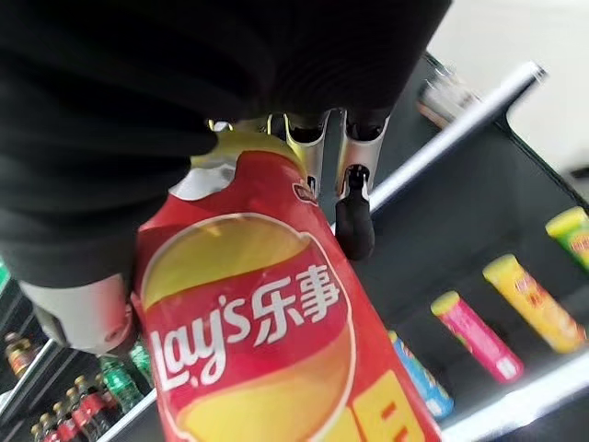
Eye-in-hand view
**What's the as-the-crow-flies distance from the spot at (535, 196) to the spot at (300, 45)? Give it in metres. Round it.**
about 0.92 meters

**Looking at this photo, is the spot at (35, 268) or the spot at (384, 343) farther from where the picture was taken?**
the spot at (384, 343)

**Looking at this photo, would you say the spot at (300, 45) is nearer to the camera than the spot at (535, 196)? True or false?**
true

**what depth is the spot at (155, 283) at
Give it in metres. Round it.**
about 0.08 meters

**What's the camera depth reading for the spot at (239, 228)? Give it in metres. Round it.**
about 0.08 meters

